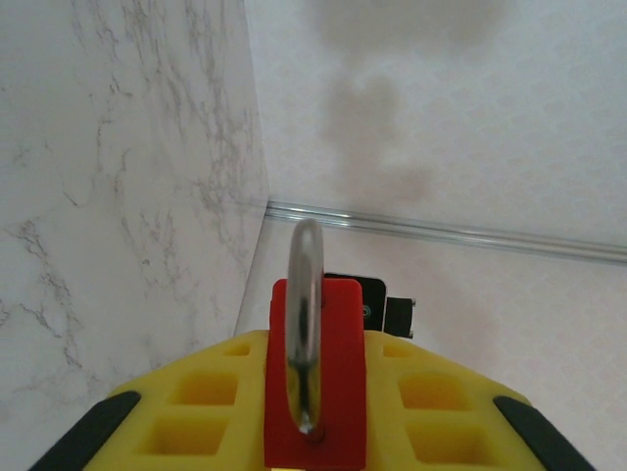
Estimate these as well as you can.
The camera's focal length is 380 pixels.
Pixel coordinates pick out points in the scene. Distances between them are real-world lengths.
line length the spot at pixel x=484, y=391 to the spot at pixel x=318, y=307 - 1.3 inches
camera distance the spot at pixel x=602, y=269 minus the spot at pixel x=116, y=226 - 22.7 inches
lens-to-spot at pixel x=484, y=391 distance - 2.6 inches
the spot at pixel x=318, y=307 or the spot at pixel x=398, y=235 in front - The spot at pixel x=318, y=307
the spot at pixel x=458, y=174 depth (from camera) - 29.5 inches
